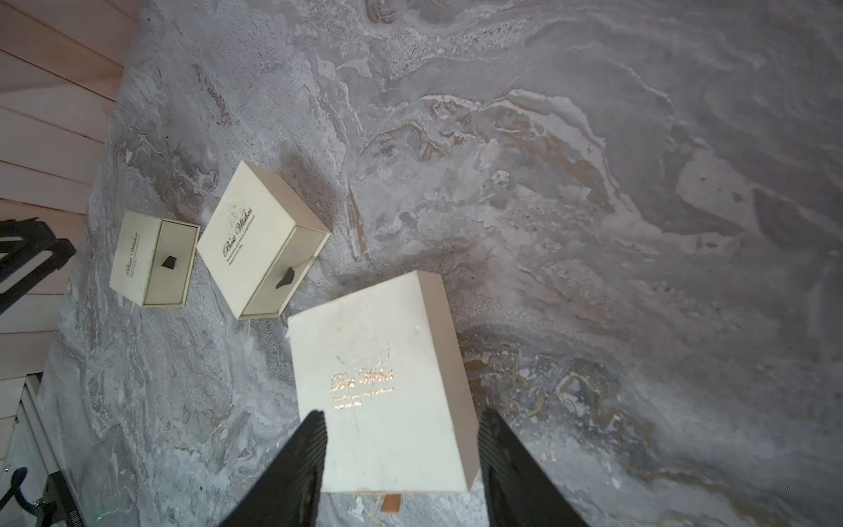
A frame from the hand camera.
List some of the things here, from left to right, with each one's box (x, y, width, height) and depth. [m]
1. white gift box: [109, 211, 90, 96], 0.272 m
2. white gift box: [198, 161, 133, 159], 0.203 m
3. white gift box: [288, 271, 191, 222], 0.150 m

